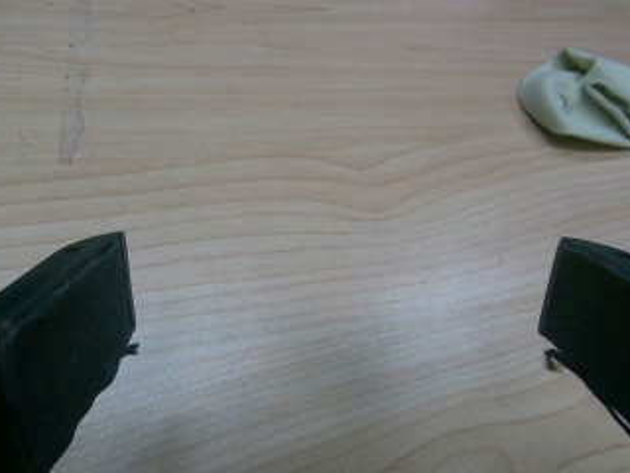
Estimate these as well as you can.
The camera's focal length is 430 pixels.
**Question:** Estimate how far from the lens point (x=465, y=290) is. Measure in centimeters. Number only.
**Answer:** 15.3

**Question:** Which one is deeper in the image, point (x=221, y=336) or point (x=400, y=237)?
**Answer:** point (x=400, y=237)

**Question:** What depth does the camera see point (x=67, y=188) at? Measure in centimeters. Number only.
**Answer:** 15.4

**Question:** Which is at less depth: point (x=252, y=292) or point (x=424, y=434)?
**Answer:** point (x=424, y=434)

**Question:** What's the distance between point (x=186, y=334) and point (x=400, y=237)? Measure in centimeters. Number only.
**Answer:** 8.5

